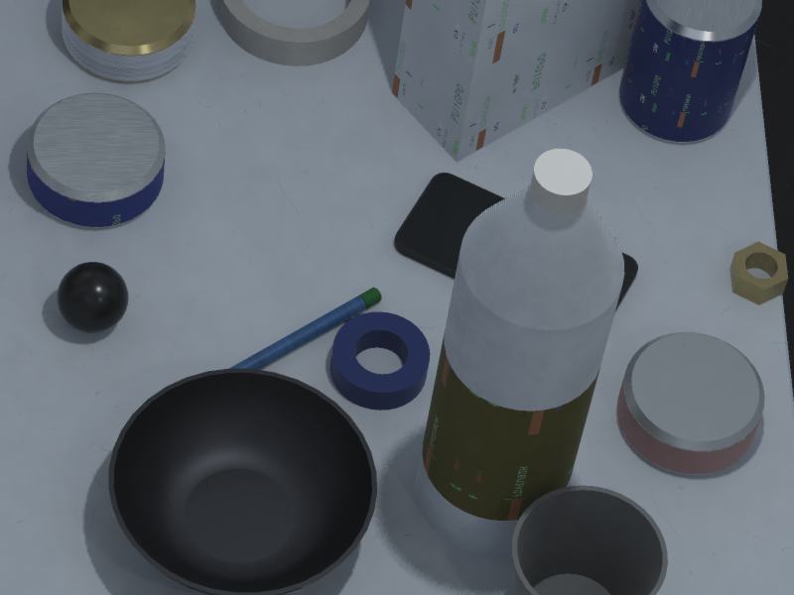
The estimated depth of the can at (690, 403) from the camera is 6 feet.
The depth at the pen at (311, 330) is 6 feet.
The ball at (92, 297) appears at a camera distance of 6 feet.
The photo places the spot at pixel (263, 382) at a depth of 6 feet.
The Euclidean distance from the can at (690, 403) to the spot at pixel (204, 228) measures 1 foot.
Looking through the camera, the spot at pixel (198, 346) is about 6 feet away.
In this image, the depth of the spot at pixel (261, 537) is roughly 6 feet.
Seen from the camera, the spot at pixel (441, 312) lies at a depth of 6 feet.
